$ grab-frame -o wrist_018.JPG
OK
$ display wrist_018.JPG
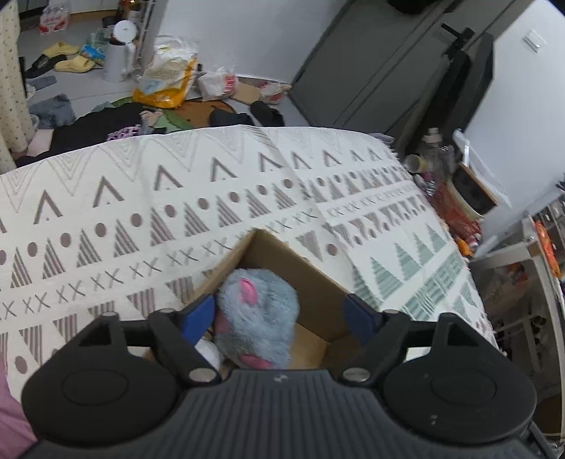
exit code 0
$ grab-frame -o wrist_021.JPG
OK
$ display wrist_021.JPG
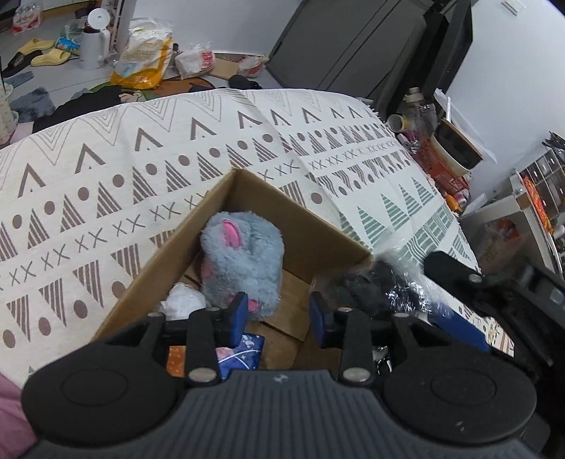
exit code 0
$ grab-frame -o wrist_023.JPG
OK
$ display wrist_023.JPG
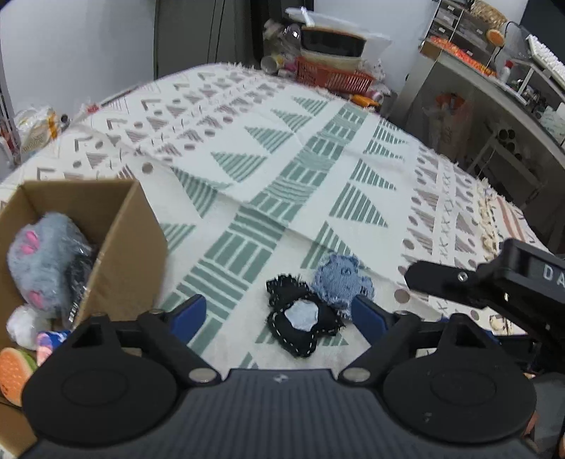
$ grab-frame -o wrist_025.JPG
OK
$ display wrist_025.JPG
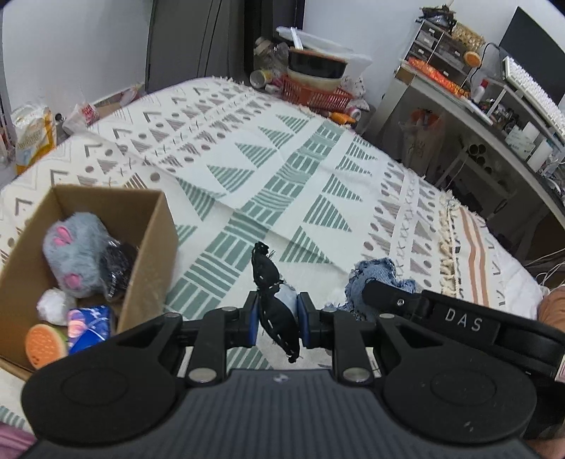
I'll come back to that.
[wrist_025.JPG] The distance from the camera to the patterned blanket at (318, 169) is 46.1 cm.
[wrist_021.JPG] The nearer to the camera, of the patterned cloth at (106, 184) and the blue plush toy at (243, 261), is the blue plush toy.
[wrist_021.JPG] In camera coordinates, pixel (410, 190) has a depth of 52.3 cm.
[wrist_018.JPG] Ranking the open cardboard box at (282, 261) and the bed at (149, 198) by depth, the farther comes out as the bed.
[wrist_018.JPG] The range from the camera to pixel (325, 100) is 135.2 cm.
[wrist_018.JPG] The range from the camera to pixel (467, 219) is 57.7 cm.
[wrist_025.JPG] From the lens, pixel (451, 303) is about 10.4 cm away.
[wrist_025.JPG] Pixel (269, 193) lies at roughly 40.0 cm from the camera.
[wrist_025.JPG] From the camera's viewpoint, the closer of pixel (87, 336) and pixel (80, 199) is pixel (87, 336).
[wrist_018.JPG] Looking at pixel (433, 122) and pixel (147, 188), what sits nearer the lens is pixel (147, 188).
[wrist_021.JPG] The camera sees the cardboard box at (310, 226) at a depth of 23.9 cm.
